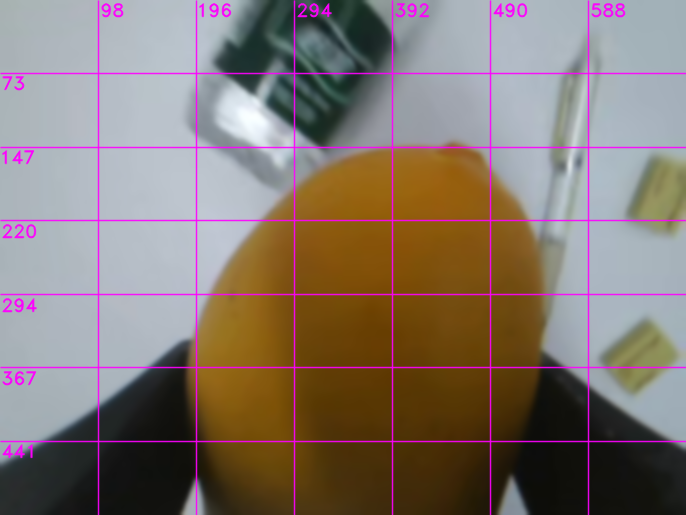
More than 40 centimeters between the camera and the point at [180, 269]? nope
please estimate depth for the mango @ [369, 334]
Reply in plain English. The depth at the mango @ [369, 334] is 7.9 centimeters.
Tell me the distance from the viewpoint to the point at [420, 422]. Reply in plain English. The depth at the point at [420, 422] is 7.7 centimeters.
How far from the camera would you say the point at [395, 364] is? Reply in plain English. The point at [395, 364] has a depth from the camera of 7.8 centimeters.
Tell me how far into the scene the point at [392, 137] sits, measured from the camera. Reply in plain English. Along the camera's viewing axis, the point at [392, 137] is 27.3 centimeters out.
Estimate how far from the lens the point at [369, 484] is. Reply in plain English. Seen from the camera, the point at [369, 484] lies at a depth of 7.7 centimeters.
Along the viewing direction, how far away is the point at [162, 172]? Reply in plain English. Along the camera's viewing axis, the point at [162, 172] is 27.5 centimeters out.
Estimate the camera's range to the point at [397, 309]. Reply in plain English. The point at [397, 309] appears at a camera distance of 8.0 centimeters.
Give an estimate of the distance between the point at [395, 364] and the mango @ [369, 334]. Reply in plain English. The point at [395, 364] and the mango @ [369, 334] are 0.6 centimeters apart.
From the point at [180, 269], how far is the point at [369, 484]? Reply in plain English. The distance from the point at [180, 269] to the point at [369, 484] is 22.5 centimeters.
